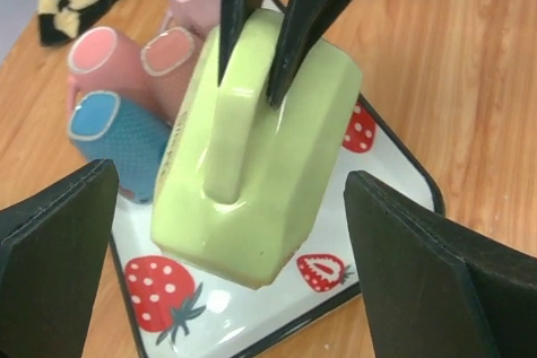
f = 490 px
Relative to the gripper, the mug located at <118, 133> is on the left.
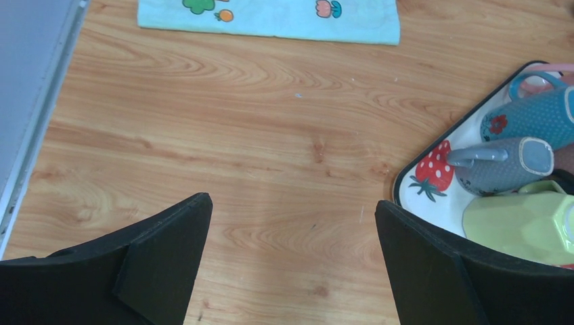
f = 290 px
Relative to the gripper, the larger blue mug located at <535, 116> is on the right.
